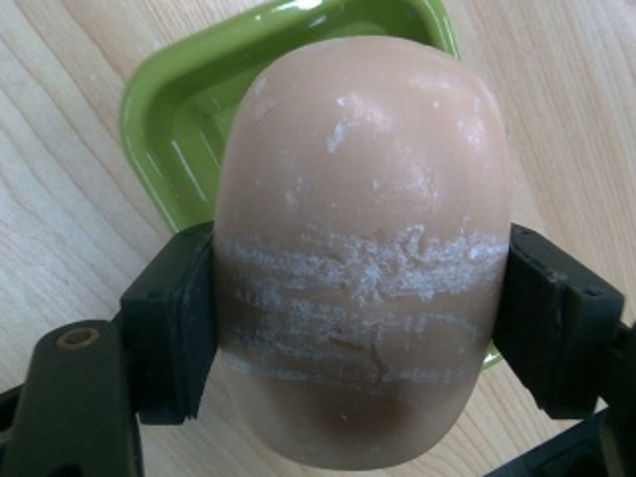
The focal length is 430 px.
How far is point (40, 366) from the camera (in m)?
0.060
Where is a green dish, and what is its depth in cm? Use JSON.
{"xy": [189, 84], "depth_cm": 11.6}
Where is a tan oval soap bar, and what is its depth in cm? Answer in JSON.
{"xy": [360, 231], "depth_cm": 6.9}
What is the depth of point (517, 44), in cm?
15.3
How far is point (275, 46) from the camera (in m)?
0.118
